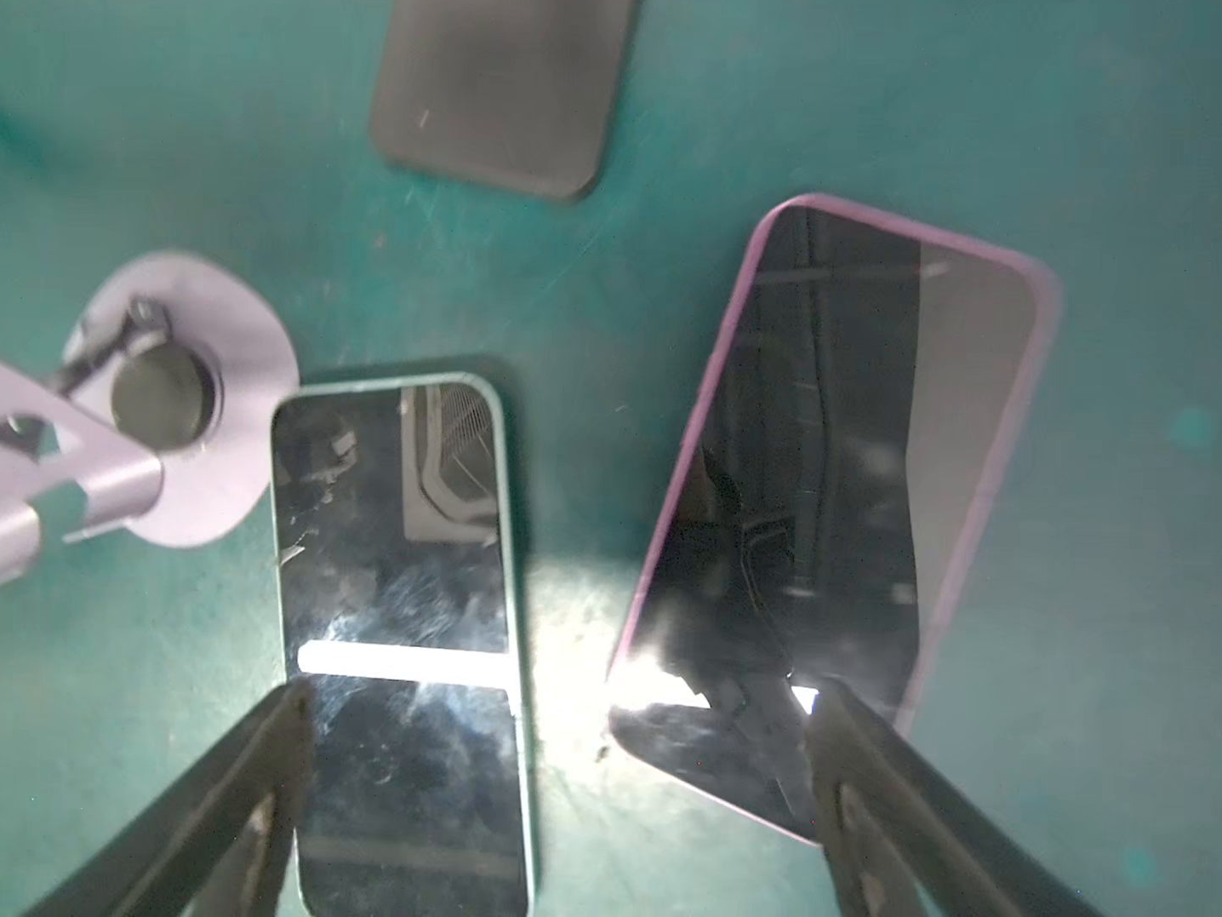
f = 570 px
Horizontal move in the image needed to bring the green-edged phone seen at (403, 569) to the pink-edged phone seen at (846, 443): right.
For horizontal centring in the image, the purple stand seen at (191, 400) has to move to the right.
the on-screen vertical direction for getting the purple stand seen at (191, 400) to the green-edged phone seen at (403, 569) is down
